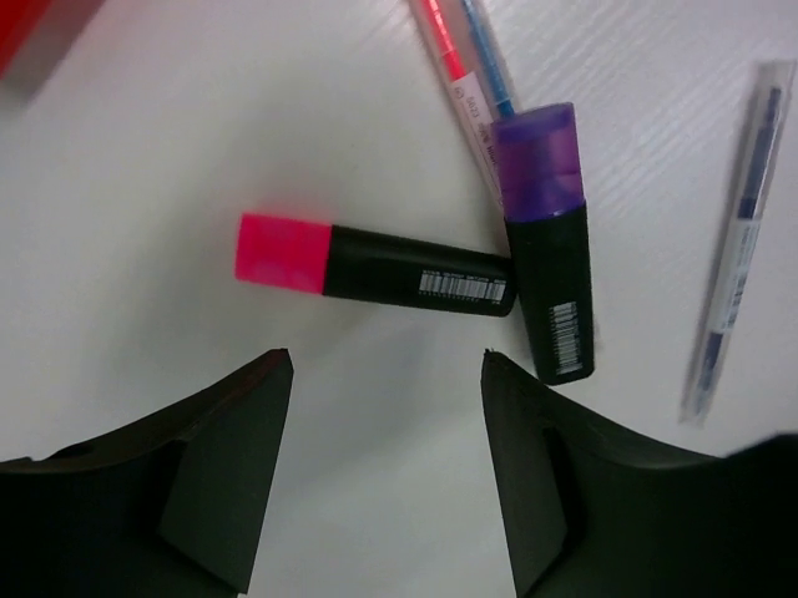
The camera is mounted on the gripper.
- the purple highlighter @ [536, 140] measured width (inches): 1
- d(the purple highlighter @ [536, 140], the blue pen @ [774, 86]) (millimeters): 93
